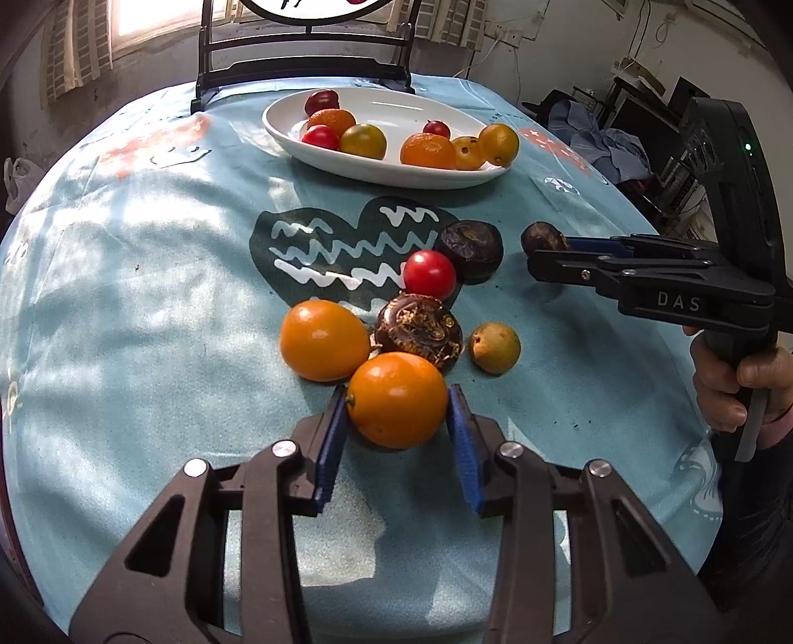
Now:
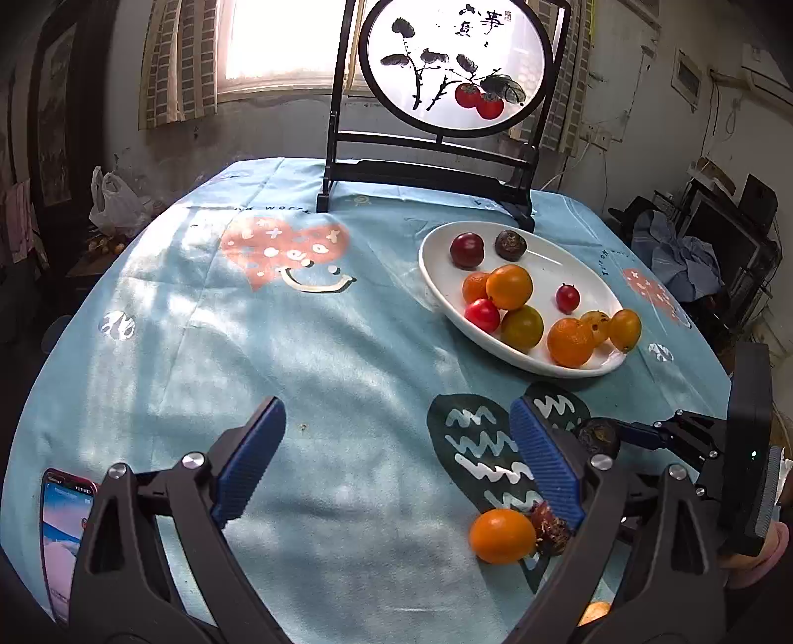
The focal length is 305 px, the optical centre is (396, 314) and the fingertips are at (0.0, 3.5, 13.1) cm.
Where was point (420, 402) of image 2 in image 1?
[246, 223]
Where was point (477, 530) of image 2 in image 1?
[283, 330]
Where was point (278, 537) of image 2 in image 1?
[103, 376]
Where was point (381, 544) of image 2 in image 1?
[188, 365]
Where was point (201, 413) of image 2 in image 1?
[63, 284]
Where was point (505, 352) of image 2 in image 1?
[339, 159]
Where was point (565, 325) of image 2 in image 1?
[417, 139]
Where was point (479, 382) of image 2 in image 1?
[314, 198]
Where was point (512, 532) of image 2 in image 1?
[325, 327]
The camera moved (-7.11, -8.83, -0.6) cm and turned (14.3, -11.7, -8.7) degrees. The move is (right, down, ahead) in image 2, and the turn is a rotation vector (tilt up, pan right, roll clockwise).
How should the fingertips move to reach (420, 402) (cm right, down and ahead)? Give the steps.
Match in image 1: (246, 223)
Lens distortion: too large to triangulate
Estimated depth ≈ 21.2 cm
Right of the camera ≈ 1.7 cm
Down from the camera ≈ 6.4 cm
From the fingertips = (right, down, depth) - fingertips = (1.7, 6.4, 21.2) - (0.0, 3.5, 13.1) = (1.7, 2.9, 8.1) cm
Between the fingers? no
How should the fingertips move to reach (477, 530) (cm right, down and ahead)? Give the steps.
Match in image 1: (283, 330)
Lens distortion: too large to triangulate
Estimated depth ≈ 13.2 cm
Right of the camera ≈ 4.4 cm
Down from the camera ≈ 11.9 cm
From the fingertips = (right, down, depth) - fingertips = (4.4, 11.9, 13.2) - (0.0, 3.5, 13.1) = (4.4, 8.4, 0.1) cm
Between the fingers? no
